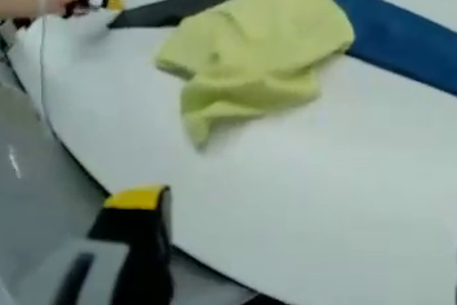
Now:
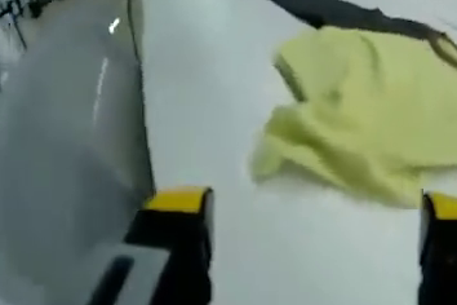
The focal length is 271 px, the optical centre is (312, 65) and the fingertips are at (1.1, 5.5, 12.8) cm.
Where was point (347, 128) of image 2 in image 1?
[237, 71]
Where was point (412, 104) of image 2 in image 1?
[277, 33]
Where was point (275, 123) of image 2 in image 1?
[186, 101]
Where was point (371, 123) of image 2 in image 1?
[252, 59]
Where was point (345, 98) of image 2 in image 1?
[222, 54]
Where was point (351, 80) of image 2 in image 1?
[221, 42]
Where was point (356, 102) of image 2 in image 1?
[232, 52]
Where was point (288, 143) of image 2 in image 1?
[202, 107]
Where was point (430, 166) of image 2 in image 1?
[312, 62]
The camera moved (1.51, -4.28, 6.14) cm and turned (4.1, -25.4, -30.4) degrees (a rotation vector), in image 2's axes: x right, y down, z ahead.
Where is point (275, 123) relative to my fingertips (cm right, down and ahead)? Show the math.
Match in image 1: (186, 101)
Lens distortion: too large to triangulate
Depth by eye ~ 28.1 cm
Right of the camera = (x - centre x) * depth / focal length = (275 - 312) * 28.1 / 271 = -3.8 cm
Down from the camera = (y - centre y) * depth / focal length = (123 - 65) * 28.1 / 271 = 6.0 cm
From the fingertips = (right, down, depth) - fingertips = (-3.8, 6.0, 28.1) - (1.1, 5.5, 12.8) = (-4.9, 0.5, 15.3) cm
Would closing now pinch that exact spot? no
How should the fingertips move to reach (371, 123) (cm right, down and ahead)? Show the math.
Match in image 1: (252, 59)
Lens distortion: small
Corrected for the turn = (252, 59) rotated by (-4.1, 25.4, 30.4) degrees = (375, 80)
Disparity in y = 80 - 123 = -43 px
Pixels from centre = 80 - 65 = 15 px
Depth = (focal length * move down - pixels from centre * move ahead) / disparity = (271 * (-4.28) - 15 * 6.14) / (-43) = (-1159.88 - 92.1) / (-43) = -1251.98 / (-43) = 29.1 cm
Right of the camera ~ 6.5 cm
Down from the camera ~ 6.4 cm
From the fingertips = (right, down, depth) - fingertips = (6.5, 6.4, 29.1) - (1.1, 5.5, 12.8) = (5.4, 0.9, 16.3) cm
Would closing now pinch that exact spot? no
